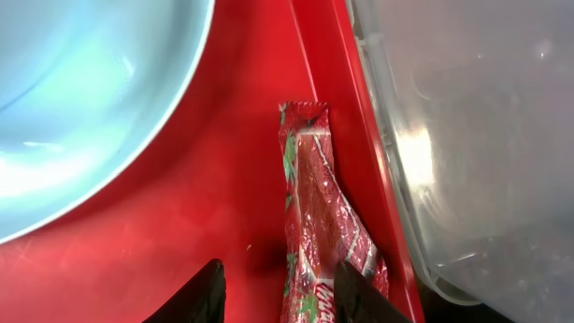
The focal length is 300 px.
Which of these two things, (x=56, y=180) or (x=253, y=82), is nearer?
(x=56, y=180)

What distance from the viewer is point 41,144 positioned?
0.100m

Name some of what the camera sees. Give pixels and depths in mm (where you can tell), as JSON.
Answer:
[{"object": "red tray", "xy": [236, 182], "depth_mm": 120}, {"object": "small red wrapper", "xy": [316, 210], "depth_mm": 114}, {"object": "clear tub", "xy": [478, 135]}]

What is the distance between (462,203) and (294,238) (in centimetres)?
7.9

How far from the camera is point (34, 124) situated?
101 mm

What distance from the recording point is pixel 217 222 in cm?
11.8

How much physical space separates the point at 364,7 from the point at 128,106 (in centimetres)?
10.4

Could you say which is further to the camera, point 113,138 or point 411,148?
point 411,148

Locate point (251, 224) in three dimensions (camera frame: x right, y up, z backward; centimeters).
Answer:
(-1.4, -2.5, -12.0)

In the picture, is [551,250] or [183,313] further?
[551,250]

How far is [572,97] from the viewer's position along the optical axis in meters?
0.152

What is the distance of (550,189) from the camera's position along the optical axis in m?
0.146

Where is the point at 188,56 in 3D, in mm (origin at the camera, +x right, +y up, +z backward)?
(-33, 35, -99)

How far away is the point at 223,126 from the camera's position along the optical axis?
12.0 cm

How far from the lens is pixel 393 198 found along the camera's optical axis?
120 mm

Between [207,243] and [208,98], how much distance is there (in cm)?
5.7

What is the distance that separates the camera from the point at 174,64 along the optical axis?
0.342ft

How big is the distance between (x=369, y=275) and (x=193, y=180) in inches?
3.01
